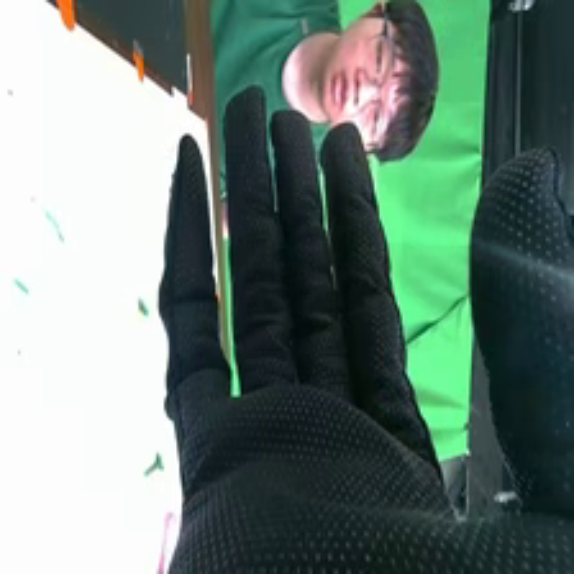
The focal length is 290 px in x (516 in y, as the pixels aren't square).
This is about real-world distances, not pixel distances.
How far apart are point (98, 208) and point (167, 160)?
105 millimetres

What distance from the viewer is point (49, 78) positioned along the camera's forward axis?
0.512 feet

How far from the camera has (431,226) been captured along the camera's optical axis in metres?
1.006

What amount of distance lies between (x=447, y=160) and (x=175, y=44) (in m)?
0.943

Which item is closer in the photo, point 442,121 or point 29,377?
point 29,377

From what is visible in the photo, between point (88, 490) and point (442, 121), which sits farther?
point (442, 121)

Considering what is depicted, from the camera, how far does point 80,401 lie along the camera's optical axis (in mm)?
169

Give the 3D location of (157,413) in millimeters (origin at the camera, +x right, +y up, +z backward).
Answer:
(-112, -62, -244)

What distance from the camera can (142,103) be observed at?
0.799 ft

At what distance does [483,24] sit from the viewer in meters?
0.978

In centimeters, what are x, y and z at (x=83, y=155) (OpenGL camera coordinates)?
(-12.7, 4.5, -17.6)

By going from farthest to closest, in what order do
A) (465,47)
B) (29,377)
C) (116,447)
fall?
1. (465,47)
2. (116,447)
3. (29,377)

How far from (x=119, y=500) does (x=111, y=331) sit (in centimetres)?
6.6

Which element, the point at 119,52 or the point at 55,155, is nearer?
the point at 55,155

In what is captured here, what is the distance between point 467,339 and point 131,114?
117.5 cm

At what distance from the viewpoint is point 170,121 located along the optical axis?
29.7 centimetres

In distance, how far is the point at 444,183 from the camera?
3.246 feet

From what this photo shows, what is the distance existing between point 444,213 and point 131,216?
1025mm

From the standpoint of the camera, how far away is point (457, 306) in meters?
1.049

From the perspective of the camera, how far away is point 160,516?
0.240m

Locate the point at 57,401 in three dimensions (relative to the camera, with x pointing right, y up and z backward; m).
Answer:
(-0.125, -0.035, -0.155)

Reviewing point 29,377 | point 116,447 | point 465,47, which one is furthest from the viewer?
point 465,47

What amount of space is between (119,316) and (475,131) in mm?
1124
